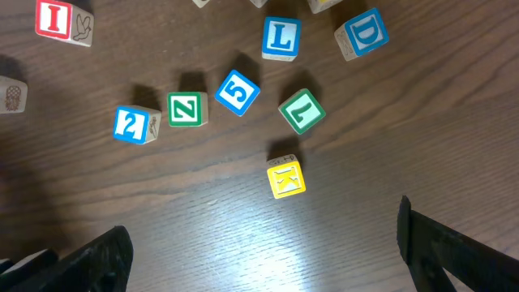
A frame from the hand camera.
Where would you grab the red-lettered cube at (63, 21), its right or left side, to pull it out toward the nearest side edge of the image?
left
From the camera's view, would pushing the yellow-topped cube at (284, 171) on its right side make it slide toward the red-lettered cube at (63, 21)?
yes
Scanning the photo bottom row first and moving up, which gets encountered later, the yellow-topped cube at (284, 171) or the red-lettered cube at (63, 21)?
the red-lettered cube
